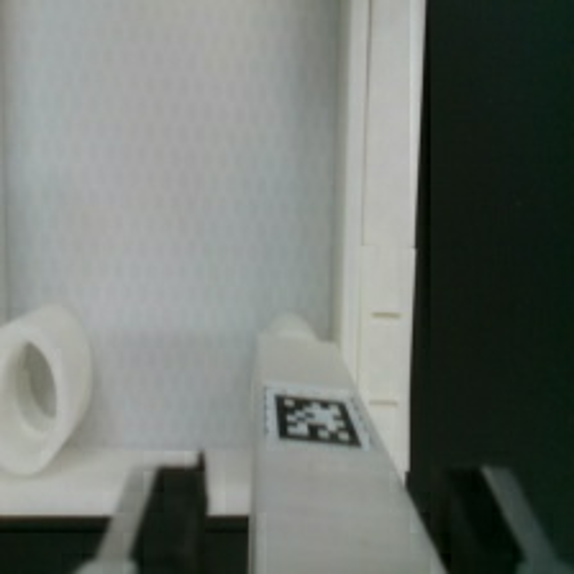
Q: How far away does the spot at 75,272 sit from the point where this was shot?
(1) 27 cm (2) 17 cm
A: (2)
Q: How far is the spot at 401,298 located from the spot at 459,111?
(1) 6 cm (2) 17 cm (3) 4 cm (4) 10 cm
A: (1)
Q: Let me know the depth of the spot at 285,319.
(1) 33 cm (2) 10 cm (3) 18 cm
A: (3)
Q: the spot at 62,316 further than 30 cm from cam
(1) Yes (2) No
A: (2)
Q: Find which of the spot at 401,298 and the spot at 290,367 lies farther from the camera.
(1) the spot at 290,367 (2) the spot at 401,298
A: (2)
